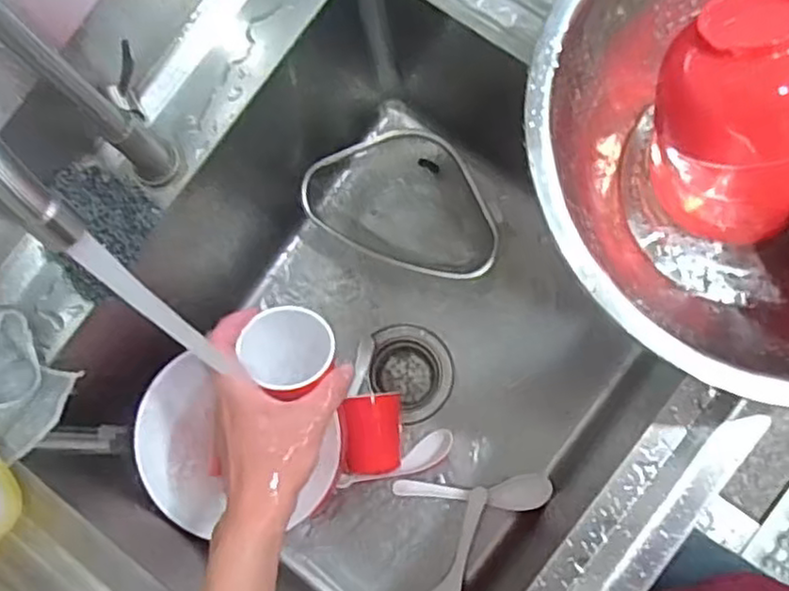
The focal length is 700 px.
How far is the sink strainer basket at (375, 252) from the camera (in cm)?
77.5
